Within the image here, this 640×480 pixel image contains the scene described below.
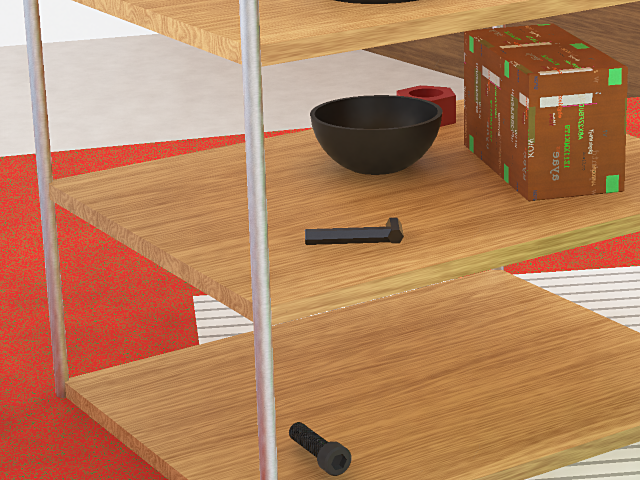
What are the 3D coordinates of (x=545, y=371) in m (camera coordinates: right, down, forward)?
(0.150, 0.088, 1.206)

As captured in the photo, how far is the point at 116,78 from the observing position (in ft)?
16.715

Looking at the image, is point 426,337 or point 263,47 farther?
point 426,337

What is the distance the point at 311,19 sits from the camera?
95.6cm

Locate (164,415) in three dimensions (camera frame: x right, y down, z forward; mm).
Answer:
(-100, 112, 1157)

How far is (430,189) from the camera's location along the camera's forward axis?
113.0 centimetres

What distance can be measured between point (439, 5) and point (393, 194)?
175mm

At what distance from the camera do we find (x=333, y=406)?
3.815ft

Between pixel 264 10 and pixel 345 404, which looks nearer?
pixel 264 10

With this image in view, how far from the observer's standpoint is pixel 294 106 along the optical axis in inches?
187.10

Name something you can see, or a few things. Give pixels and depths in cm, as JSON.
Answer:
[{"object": "box", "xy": [545, 111], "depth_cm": 108.5}, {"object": "hex key", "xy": [356, 234], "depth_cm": 103.5}]

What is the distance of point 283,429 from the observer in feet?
3.715

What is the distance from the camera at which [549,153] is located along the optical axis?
109.4cm

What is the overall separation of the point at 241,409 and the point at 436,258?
0.215 metres

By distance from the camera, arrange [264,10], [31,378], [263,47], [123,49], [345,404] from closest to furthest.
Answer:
[263,47], [264,10], [345,404], [31,378], [123,49]

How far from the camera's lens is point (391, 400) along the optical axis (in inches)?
46.02

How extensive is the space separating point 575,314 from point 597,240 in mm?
246

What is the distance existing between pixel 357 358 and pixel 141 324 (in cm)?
18.8
